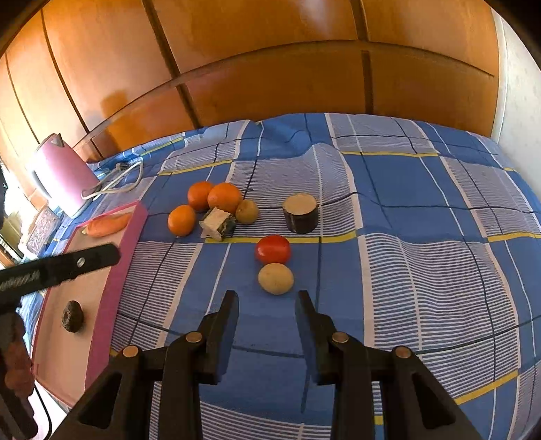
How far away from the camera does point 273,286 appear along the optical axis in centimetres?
16.4

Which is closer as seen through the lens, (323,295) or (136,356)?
(136,356)

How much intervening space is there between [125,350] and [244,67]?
46.3 centimetres

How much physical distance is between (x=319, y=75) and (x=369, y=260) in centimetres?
36.8

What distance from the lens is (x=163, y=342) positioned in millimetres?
154

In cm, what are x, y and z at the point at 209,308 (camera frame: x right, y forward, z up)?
(-5.5, 17.4, -7.8)

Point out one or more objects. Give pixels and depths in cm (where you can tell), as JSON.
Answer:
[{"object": "red tomato", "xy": [272, 249], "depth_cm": 18.1}, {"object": "pale potato", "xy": [275, 278], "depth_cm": 16.4}, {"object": "kiwi", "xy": [247, 211], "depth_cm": 22.7}, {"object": "pink kettle", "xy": [58, 175]}, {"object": "dark avocado", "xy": [72, 316]}]

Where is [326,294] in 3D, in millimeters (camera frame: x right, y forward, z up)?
(46, 162, -60)

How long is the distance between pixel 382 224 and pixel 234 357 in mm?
174

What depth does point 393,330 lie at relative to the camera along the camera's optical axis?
0.396 feet

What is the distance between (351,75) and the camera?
334 mm

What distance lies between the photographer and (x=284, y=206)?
210mm

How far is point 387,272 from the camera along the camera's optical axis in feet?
0.498

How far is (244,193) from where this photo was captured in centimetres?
28.0

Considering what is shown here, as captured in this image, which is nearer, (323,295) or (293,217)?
(323,295)

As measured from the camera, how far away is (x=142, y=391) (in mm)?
45

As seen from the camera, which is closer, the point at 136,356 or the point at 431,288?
the point at 136,356

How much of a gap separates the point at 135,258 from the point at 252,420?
23.7 cm
